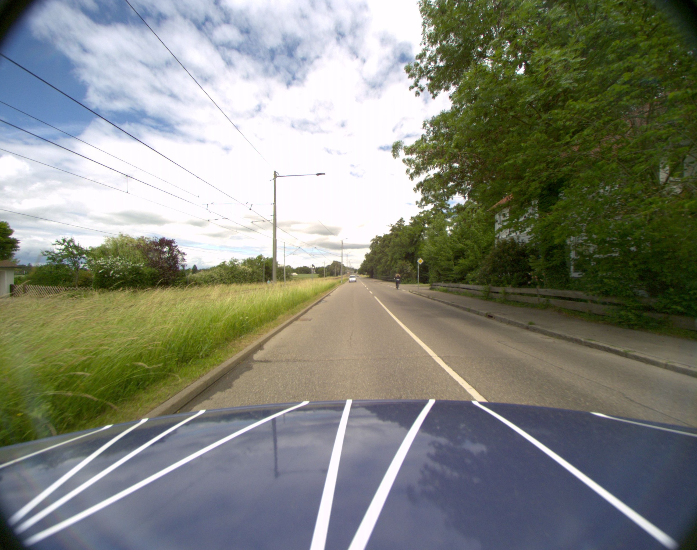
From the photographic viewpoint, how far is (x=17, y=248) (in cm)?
1518

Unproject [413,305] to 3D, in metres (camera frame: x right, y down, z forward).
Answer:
(3.36, 1.46, 12.99)

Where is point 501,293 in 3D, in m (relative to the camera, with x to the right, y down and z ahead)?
(7.60, 0.78, 12.30)

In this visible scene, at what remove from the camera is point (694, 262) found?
4.62 meters

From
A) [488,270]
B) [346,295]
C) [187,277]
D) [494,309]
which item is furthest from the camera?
[187,277]

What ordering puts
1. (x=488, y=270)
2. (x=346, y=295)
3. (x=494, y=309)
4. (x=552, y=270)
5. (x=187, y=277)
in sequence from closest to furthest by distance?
(x=552, y=270) < (x=494, y=309) < (x=488, y=270) < (x=346, y=295) < (x=187, y=277)

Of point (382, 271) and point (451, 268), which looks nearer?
point (451, 268)

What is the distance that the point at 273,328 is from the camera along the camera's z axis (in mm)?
7545

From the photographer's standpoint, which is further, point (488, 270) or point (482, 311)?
point (488, 270)

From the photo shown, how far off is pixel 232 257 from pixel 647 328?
149 feet

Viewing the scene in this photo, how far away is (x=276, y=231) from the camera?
58.9 ft

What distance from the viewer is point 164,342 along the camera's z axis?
321cm

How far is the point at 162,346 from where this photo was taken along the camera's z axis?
346 cm

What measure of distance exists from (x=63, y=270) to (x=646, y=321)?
136 ft

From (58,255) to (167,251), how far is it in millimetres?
8215

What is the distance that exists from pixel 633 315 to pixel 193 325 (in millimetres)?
10664

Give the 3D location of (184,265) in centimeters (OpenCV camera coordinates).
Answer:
(-1986, -145, 2938)

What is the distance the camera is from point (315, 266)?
88.1 feet

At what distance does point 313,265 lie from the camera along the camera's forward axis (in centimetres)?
2623

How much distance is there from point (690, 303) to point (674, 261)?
1.01m

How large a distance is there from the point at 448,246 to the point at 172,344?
74.3 feet

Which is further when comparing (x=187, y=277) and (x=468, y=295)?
(x=187, y=277)

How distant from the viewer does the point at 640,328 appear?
6244mm
